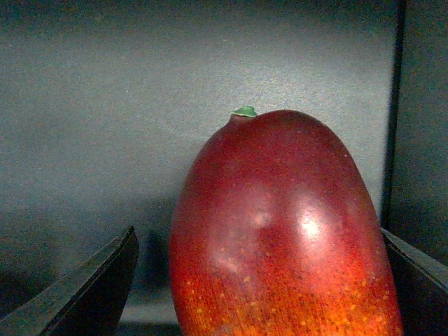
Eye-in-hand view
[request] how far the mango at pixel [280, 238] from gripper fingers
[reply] Estimated at 3.7 centimeters.
